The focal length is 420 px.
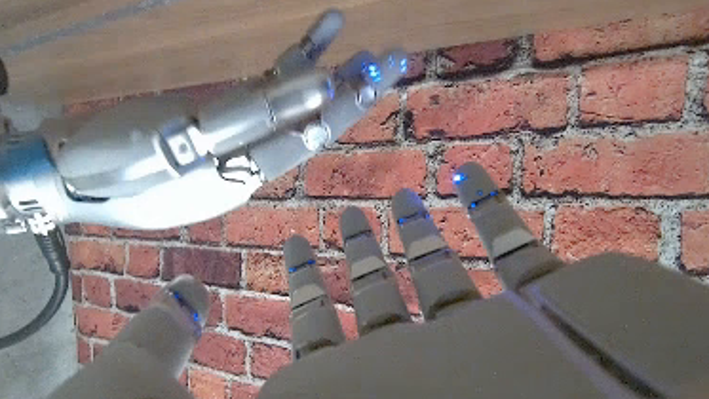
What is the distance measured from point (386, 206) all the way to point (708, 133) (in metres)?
0.314

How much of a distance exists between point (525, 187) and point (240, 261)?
16.38 inches

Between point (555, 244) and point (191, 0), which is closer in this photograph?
point (191, 0)

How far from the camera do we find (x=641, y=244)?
1.486 feet

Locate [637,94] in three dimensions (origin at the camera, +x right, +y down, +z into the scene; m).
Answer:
(0.273, -0.093, 0.456)

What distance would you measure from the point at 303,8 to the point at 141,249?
56.2 cm

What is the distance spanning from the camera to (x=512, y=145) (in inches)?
19.62

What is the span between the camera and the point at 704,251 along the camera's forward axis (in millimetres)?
435

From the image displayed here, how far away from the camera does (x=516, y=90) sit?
1.624 ft

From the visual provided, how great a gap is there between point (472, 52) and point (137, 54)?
0.405 m

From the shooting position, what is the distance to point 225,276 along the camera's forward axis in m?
0.670

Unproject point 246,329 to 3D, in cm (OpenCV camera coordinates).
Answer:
(-17.7, 19.3, 65.4)

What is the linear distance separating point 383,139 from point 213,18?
244 mm

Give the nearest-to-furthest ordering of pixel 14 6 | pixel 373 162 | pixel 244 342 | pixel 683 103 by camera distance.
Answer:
pixel 14 6 < pixel 683 103 < pixel 373 162 < pixel 244 342

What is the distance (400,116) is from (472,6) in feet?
0.529

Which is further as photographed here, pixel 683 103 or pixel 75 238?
pixel 75 238

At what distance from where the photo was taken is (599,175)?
0.468 metres

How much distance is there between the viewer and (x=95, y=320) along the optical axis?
829 mm

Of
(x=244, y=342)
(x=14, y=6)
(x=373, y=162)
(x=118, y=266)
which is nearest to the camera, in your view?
(x=14, y=6)

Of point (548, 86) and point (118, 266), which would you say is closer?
point (548, 86)

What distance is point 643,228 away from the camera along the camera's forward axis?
0.452 meters

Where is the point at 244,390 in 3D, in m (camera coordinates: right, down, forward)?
(-0.182, 0.288, 0.659)

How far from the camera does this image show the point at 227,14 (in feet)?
1.331
